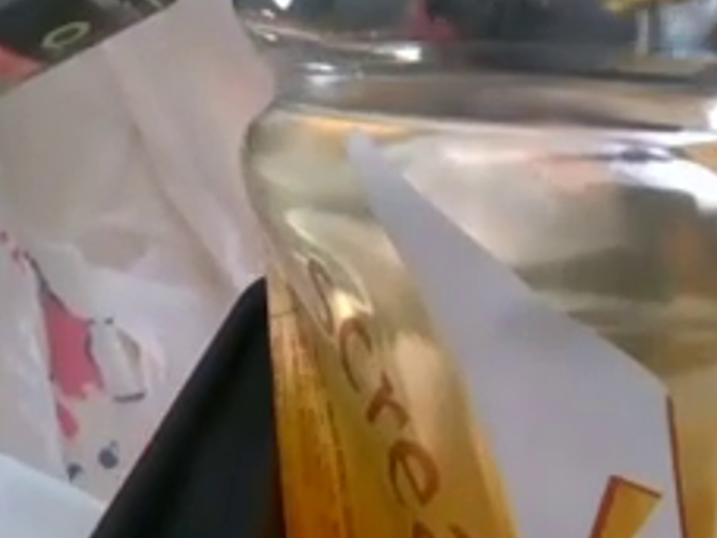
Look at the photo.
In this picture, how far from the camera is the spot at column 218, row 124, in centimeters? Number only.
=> 43.5
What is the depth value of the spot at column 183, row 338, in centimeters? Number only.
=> 46.2
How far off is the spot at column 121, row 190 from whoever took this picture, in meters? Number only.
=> 0.469
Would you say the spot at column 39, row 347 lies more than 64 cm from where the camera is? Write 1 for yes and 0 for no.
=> 0
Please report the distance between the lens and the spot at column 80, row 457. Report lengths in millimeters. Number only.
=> 362
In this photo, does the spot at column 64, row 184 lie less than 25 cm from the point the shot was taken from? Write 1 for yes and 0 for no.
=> 0
